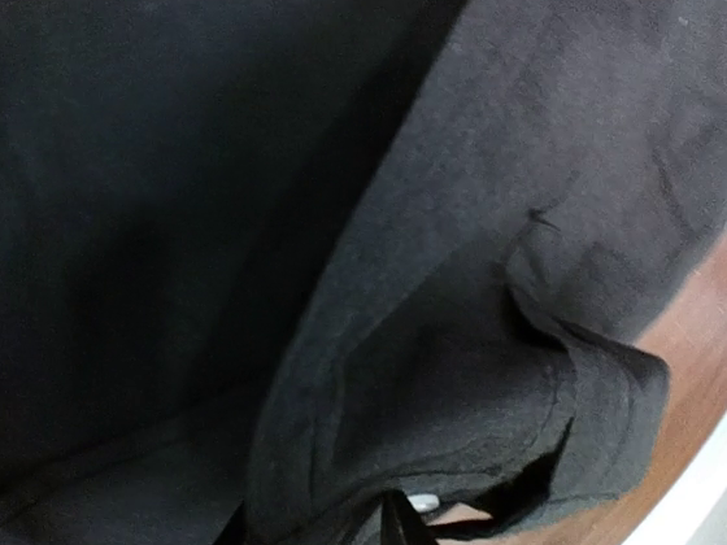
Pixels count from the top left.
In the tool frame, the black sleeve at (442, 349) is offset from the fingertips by 1.2 inches right, 0.9 inches up and 1.4 inches forward.
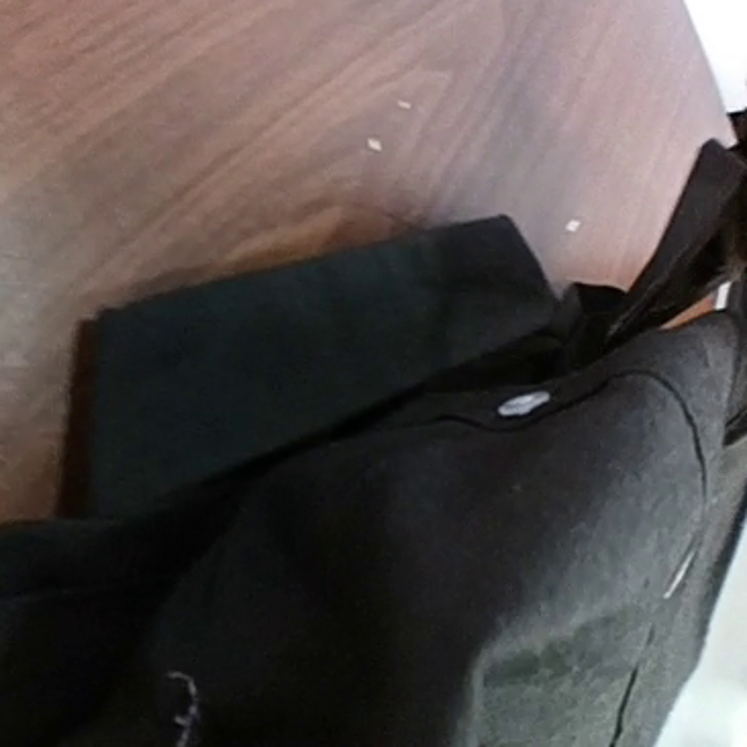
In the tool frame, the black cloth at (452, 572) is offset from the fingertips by 0.8 inches right, 0.9 inches up and 0.3 inches forward.
